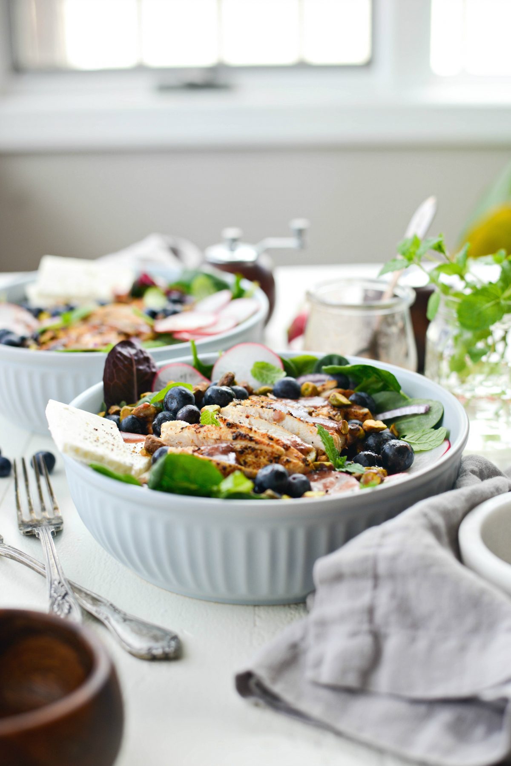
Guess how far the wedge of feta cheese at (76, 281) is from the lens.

34.1 inches

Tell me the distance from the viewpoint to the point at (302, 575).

20.5 inches

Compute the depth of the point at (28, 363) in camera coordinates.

27.3 inches

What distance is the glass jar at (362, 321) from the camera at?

27.9 inches

